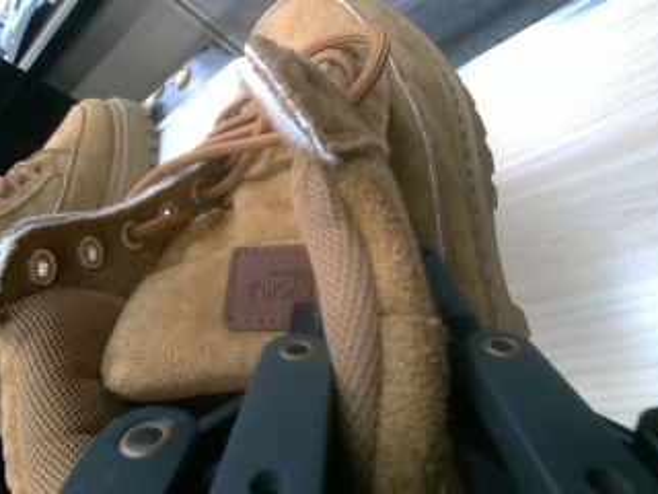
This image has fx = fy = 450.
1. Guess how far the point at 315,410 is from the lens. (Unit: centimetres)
6.1
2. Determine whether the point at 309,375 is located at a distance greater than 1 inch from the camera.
yes
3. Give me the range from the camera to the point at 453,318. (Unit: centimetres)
8.1
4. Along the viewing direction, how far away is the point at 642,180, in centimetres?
28.3
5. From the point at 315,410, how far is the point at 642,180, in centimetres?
30.8
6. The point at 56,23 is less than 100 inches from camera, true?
yes
